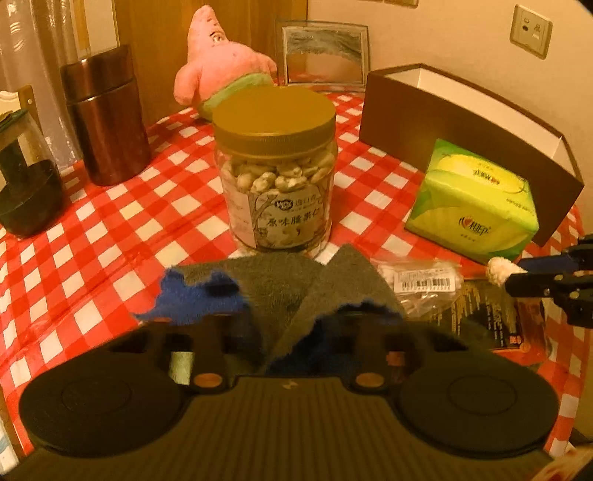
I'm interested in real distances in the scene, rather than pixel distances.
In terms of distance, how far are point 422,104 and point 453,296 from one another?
25.7cm

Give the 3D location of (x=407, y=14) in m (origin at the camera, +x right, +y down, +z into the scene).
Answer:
(0.262, -0.485, 0.423)

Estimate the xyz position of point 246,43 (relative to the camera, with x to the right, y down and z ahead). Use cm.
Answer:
(-10.0, -44.2, 52.3)

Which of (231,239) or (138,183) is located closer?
(231,239)

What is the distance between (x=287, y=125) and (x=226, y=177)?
0.062 metres

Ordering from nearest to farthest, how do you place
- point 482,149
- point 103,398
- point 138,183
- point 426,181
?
point 103,398 < point 426,181 < point 482,149 < point 138,183

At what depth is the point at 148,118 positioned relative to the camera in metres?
0.461

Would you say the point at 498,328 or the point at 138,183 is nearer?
the point at 498,328

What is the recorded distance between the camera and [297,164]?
0.604ft

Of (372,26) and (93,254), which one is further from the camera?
(372,26)

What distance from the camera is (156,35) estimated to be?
36.8 cm

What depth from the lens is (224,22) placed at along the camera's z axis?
0.448m

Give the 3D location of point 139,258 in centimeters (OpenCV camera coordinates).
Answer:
(-15.5, 2.5, 25.4)

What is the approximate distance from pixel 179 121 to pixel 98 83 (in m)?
0.222

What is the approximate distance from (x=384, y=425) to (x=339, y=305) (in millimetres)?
86

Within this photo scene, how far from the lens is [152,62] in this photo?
1.308 feet

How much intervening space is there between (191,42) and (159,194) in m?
0.314

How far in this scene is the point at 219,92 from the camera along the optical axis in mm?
400

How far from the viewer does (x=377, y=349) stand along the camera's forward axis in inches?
2.90

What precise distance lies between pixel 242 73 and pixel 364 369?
0.462 m

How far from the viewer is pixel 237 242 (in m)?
0.259

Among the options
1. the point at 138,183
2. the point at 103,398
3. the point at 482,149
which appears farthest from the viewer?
the point at 138,183

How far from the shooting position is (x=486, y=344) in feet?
0.529
